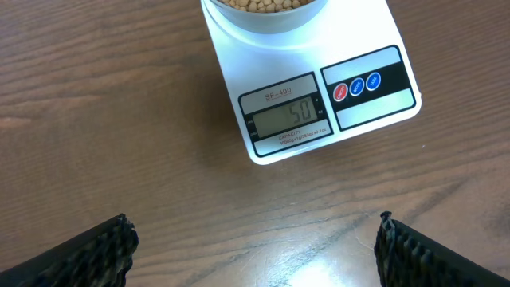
Q: How far to the side of the end effector does the round buttons at (356,84) lie in centimeters? Leave out the unit. Positive means right.
A: 8.3
Q: Tell me the up/down offset of the round buttons at (356,84) relative to the end effector's line of sight in the wrist image. I need it in centimeters. Leave out the unit. Use signs: + is up.
A: 2.2
Q: How far does the hand need to go straight ahead to be even with the round buttons at (356,84) in centimeters? Leave out the unit.
A: 14.5
